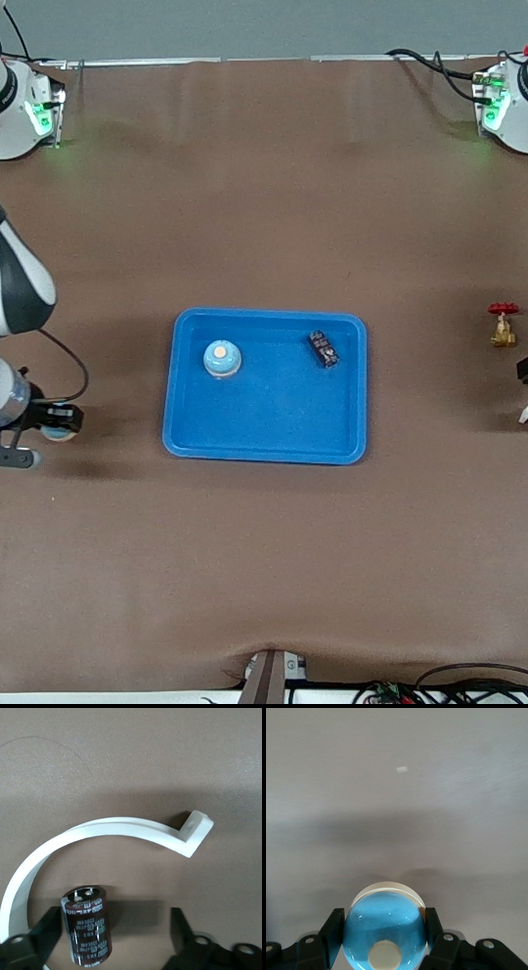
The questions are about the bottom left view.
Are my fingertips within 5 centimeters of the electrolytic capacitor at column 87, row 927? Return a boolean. true
